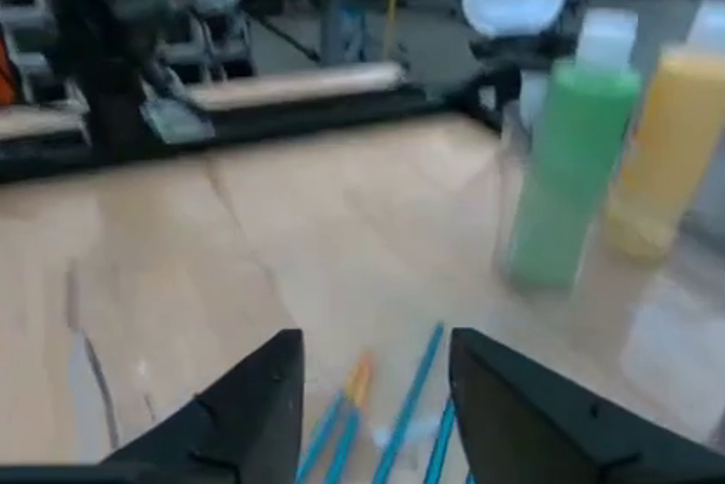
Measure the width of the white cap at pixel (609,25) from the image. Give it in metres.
approximately 0.028 metres

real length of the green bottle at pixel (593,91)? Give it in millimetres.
approximately 171 millimetres

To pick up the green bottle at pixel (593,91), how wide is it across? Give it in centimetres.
approximately 4.8 centimetres

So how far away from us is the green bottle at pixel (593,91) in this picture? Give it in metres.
approximately 0.301 metres

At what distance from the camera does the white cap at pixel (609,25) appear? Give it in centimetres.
approximately 29.6 centimetres

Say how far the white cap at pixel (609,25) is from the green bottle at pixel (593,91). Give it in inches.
approximately 1.4 inches

